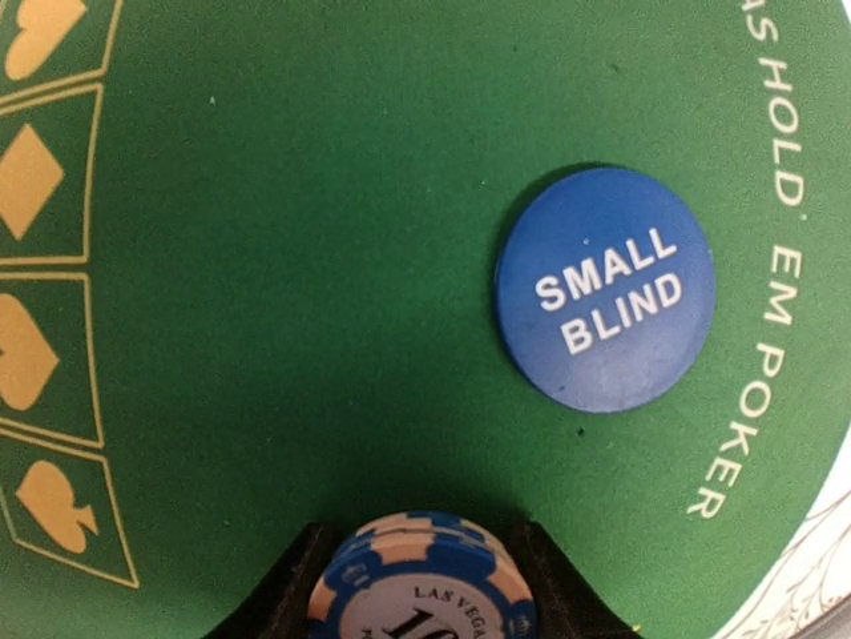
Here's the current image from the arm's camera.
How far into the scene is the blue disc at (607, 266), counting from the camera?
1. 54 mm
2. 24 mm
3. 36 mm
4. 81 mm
4. 81 mm
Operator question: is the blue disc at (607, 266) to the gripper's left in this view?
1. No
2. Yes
1. No
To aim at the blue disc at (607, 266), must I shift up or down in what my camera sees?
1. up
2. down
1. up
